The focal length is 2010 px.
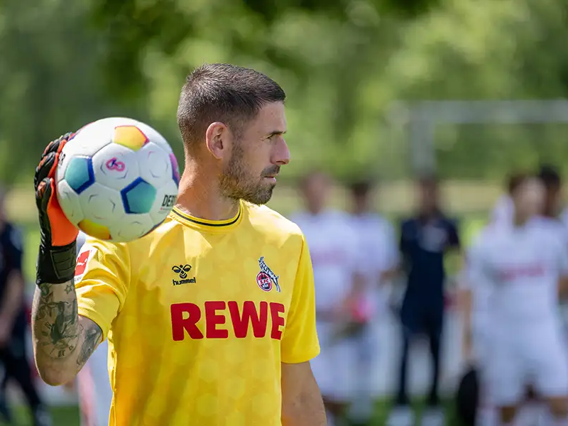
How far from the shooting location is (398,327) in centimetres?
2147

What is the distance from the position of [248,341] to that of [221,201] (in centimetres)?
49

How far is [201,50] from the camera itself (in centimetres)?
5106

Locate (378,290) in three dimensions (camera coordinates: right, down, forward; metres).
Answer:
(1.03, 0.84, 21.87)

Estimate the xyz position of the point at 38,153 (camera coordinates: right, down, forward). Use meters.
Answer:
(-6.54, -1.60, 53.72)

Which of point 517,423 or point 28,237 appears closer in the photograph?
point 517,423

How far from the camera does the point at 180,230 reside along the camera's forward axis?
607cm

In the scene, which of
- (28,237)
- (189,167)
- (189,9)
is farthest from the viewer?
(28,237)

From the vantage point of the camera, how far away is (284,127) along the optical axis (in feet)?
20.3

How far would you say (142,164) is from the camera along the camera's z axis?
5203 millimetres

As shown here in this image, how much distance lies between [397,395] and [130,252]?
14.4 metres

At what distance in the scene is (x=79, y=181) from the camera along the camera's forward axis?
198 inches

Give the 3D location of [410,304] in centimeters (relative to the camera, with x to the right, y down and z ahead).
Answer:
(129, 93, 2062)

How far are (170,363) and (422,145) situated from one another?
74.1 ft

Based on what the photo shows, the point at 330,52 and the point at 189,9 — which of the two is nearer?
the point at 189,9

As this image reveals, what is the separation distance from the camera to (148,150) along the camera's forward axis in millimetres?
5274

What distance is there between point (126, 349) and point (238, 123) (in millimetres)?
780

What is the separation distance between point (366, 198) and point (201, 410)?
51.6ft

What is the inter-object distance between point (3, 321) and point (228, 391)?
13433mm

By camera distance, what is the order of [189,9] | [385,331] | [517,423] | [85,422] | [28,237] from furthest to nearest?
[28,237]
[385,331]
[189,9]
[517,423]
[85,422]

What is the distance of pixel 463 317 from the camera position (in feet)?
61.9

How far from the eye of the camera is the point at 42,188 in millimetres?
5055

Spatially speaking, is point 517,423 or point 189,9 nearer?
point 517,423
